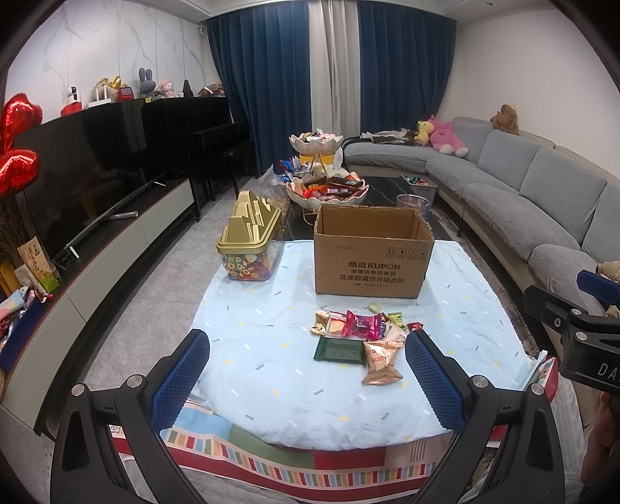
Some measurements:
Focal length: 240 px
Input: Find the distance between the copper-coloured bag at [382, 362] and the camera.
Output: 0.335 meters from the camera.
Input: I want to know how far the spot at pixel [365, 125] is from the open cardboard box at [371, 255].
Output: ~2.629 meters
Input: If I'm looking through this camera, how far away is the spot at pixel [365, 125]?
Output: Roughly 2.426 meters.
